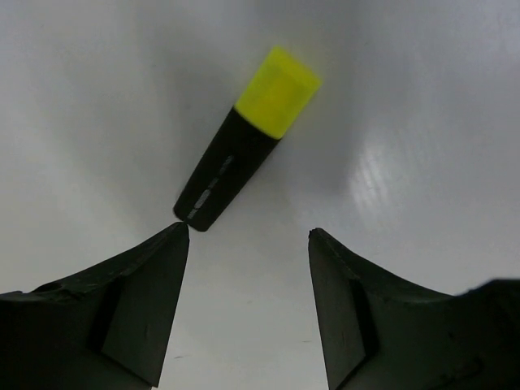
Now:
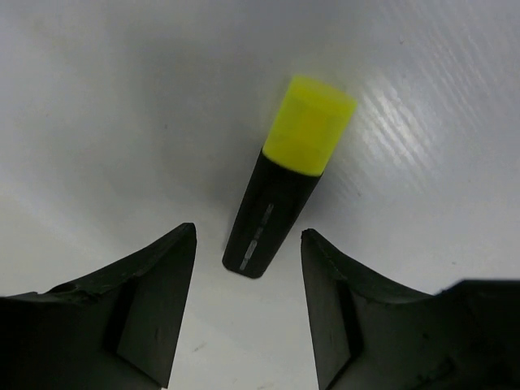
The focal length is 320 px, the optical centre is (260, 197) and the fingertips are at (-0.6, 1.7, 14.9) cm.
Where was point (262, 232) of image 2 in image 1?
[217, 183]
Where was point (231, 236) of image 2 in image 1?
[187, 185]
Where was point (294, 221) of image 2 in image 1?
[250, 176]
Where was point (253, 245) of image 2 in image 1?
[206, 195]
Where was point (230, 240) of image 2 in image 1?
[185, 188]
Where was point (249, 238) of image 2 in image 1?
[204, 187]
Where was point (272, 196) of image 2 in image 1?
[234, 148]
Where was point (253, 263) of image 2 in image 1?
[202, 214]
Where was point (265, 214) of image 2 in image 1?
[223, 164]
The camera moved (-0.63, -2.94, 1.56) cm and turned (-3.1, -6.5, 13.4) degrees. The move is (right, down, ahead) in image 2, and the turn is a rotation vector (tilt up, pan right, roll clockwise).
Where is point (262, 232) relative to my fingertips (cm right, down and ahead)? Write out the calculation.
Same point in image 1: (217, 183)
Lens distortion: small
Without the rotation = (217, 183) rotated by (3.1, 6.5, -13.4) degrees = (249, 172)
Parallax in y = 172 − 232 = -60 px
Pixels from centre = 172 − 197 = -25 px
Depth = (focal length × move down − pixels from centre × move ahead) ÷ parallax = (320 × (-2.94) − (-25) × 1.56) ÷ (-60) = (-940.8 − (-39)) ÷ (-60) = -901.8 ÷ (-60) = 15.0 cm
Right of the camera = (x − centre x) × depth ÷ focal length = (262 − 260) × 15.0 ÷ 320 = 0.1 cm
Down from the camera = (y − centre y) × depth ÷ focal length = (232 − 197) × 15.0 ÷ 320 = 1.6 cm
Offset = (right, down, depth) − fingertips = (0.1, 1.6, 15.0) − (-0.6, 1.7, 14.9) = (0.7, -0.1, 0.1) cm
Between the fingers? yes
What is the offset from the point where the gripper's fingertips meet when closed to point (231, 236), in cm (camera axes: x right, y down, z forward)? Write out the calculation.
Same point in image 1: (187, 185)
Lens distortion: small
Without the rotation = (187, 185) rotated by (3.1, 6.5, -13.4) degrees = (221, 181)
Parallax in y = 181 − 236 = -55 px
Pixels from centre = 181 − 197 = -16 px
Depth = (focal length × move down − pixels from centre × move ahead) ÷ parallax = (320 × (-2.94) − (-16) × 1.56) ÷ (-55) = (-940.8 − (-24.96)) ÷ (-55) = -915.84 ÷ (-55) = 16.7 cm
Right of the camera = (x − centre x) × depth ÷ focal length = (231 − 260) × 16.7 ÷ 320 = -1.5 cm
Down from the camera = (y − centre y) × depth ÷ focal length = (236 − 197) × 16.7 ÷ 320 = 2.0 cm
Offset = (right, down, depth) − fingertips = (-1.5, 2.0, 16.7) − (-0.6, 1.7, 14.9) = (-0.9, 0.3, 1.8) cm
Between the fingers? maybe
